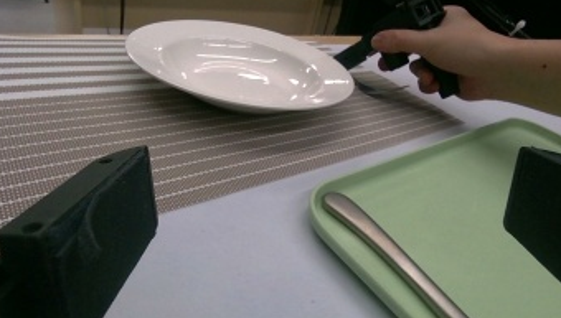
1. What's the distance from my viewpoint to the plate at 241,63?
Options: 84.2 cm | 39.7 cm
39.7 cm
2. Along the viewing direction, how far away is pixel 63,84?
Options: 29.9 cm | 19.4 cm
29.9 cm
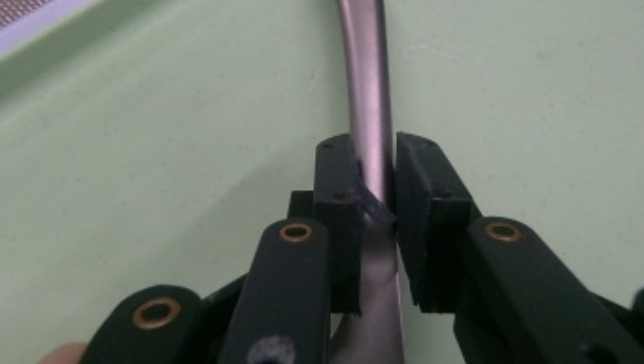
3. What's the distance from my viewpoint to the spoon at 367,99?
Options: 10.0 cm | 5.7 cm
10.0 cm
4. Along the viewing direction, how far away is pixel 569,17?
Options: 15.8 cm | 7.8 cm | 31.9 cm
15.8 cm
